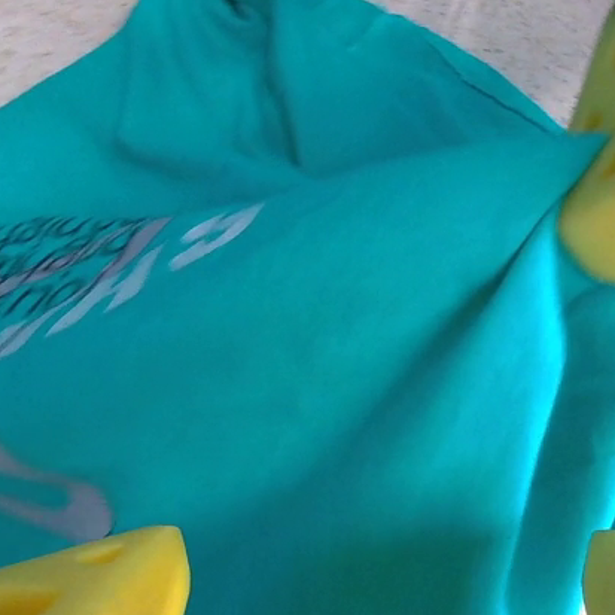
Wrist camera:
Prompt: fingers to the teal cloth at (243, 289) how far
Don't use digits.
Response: Six centimetres.

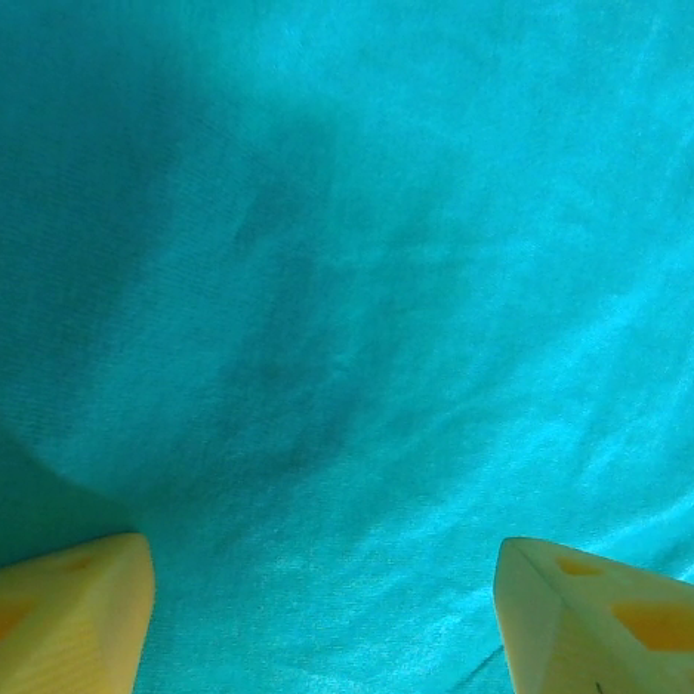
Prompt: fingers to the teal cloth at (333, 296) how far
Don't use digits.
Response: Five centimetres.

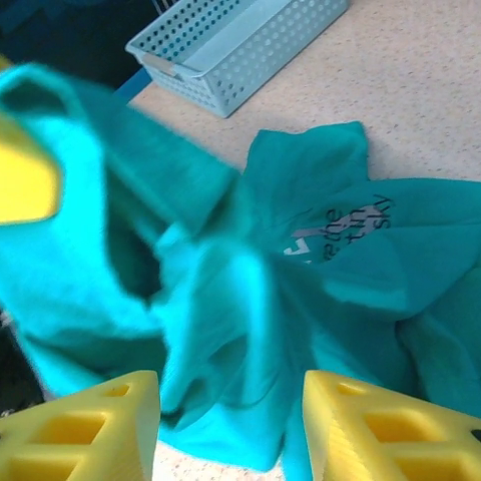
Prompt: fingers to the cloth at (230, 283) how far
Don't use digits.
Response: Three centimetres.

